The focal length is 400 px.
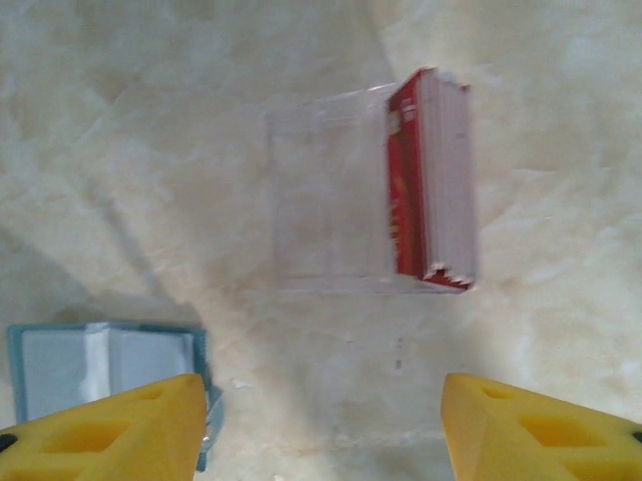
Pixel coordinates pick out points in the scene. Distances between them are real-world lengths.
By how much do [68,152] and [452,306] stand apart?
31.2 cm

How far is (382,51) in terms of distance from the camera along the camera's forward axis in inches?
9.78

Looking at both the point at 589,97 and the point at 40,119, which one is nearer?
the point at 589,97

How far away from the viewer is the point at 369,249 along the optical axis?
0.255m

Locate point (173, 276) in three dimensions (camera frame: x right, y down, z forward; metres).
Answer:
(-0.110, 0.023, 0.292)

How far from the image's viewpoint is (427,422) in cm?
24.9

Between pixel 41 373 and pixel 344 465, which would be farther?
pixel 41 373

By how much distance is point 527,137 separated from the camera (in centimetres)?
23.0

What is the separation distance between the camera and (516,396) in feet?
0.252

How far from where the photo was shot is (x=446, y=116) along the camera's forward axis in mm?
164

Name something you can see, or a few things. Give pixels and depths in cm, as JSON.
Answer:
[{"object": "credit cards", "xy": [426, 191], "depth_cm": 16.7}]

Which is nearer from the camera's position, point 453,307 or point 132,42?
point 453,307

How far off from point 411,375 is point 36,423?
21.8cm

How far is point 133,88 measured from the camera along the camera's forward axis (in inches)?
11.62

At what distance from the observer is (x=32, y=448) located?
61mm

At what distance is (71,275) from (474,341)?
30.7cm

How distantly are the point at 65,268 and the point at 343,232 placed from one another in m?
0.231

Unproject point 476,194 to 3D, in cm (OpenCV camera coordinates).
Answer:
(9.4, -3.0, 23.7)
